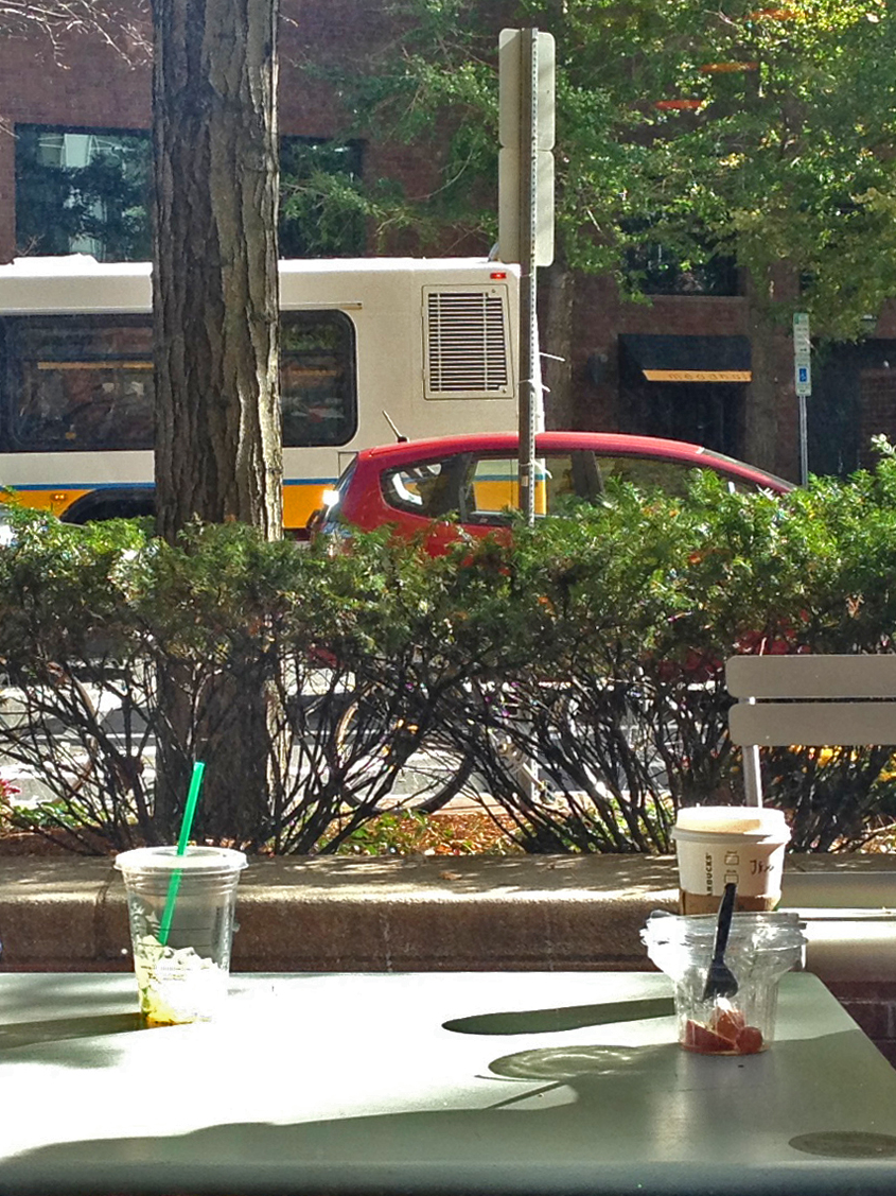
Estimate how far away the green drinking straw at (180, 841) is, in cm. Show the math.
Endpoints: (200, 760), (161, 944)
Real size: about 21.3 cm
Size in pixels = sqrt((200 - 161)^2 + (944 - 760)^2) = 188 px
Focal length: about 2080 px
Distance from the camera = focal length * real size / size in pixels = 2080 * 21.3 / 188 = 235.7 cm
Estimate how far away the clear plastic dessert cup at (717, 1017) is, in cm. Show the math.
Endpoints: (641, 936), (804, 937)
Real size: about 17.6 cm
Size in pixels = sqrt((804 - 641)^2 + (937 - 936)^2) = 163 px
Distance from the camera = focal length * real size / size in pixels = 2080 * 17.6 / 163 = 224.6 cm
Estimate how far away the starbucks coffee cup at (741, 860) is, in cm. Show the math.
Endpoints: (673, 837), (789, 837)
Real size: about 13.7 cm
Size in pixels = 789 - 673 = 116 px
Distance from the camera = focal length * real size / size in pixels = 2080 * 13.7 / 116 = 245.7 cm
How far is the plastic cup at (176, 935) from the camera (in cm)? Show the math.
Endpoints: (167, 846), (167, 1024)
Real size: about 20.4 cm
Size in pixels = 1024 - 846 = 178 px
Distance from the camera = focal length * real size / size in pixels = 2080 * 20.4 / 178 = 238.4 cm
